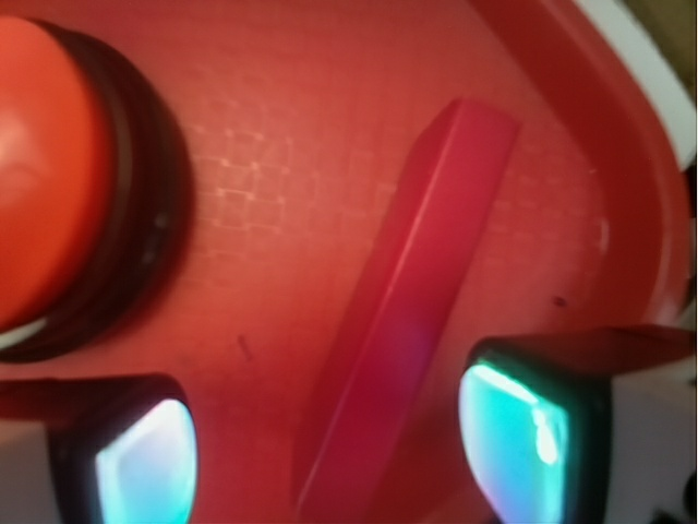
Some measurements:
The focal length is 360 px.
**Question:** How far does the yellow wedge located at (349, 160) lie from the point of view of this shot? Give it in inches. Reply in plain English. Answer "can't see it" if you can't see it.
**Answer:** can't see it

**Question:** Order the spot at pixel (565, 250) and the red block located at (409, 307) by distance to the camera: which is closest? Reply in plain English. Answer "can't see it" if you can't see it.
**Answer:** Pretty sure it's the red block located at (409, 307).

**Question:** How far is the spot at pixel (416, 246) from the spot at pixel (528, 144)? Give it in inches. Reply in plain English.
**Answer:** About 2.4 inches apart.

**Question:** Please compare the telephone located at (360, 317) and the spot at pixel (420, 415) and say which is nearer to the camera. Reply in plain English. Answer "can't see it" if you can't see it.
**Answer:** can't see it

